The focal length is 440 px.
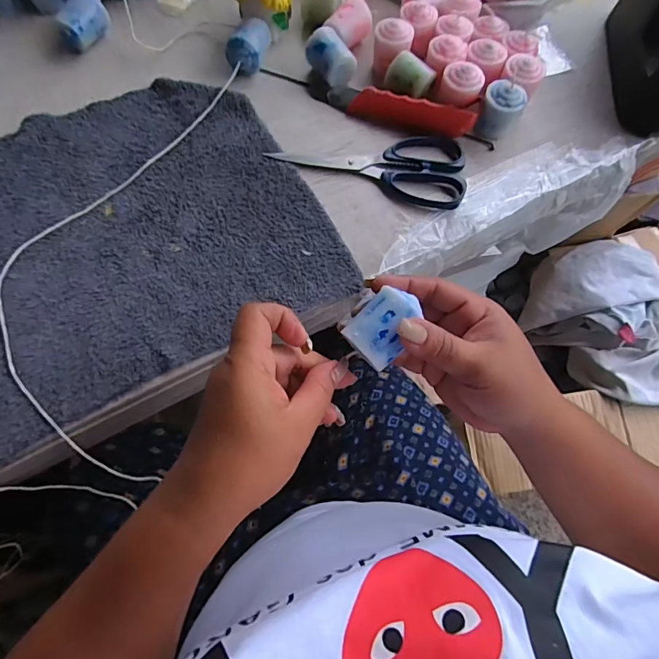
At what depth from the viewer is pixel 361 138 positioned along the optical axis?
0.419 meters

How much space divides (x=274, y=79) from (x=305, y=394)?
362mm

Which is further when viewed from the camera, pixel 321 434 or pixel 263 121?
pixel 321 434

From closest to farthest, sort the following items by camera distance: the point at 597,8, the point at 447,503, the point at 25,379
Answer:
the point at 25,379
the point at 447,503
the point at 597,8

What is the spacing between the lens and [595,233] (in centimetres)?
75.5

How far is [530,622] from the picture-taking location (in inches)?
7.38

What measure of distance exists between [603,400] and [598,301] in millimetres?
154

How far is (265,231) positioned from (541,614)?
0.315 metres

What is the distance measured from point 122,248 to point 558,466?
363 mm

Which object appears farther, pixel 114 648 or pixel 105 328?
pixel 105 328

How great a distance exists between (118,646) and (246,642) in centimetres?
7.3

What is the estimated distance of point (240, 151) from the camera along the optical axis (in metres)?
0.407

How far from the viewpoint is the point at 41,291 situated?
34.3 centimetres

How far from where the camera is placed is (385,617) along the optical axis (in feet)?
0.668

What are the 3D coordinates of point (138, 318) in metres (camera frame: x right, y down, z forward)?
(-0.148, -0.009, 0.338)

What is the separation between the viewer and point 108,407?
318mm

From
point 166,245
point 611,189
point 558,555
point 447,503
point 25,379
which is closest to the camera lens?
point 558,555

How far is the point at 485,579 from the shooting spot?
0.673 feet

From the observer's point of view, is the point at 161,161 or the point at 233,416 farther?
the point at 161,161

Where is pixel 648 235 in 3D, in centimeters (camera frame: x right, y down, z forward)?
(69.0, -20.3, 94.3)

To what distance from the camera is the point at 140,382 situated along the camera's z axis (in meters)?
0.324

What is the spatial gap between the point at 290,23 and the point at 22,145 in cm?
30.4

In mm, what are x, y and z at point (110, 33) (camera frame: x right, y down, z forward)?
(-234, -316, 465)
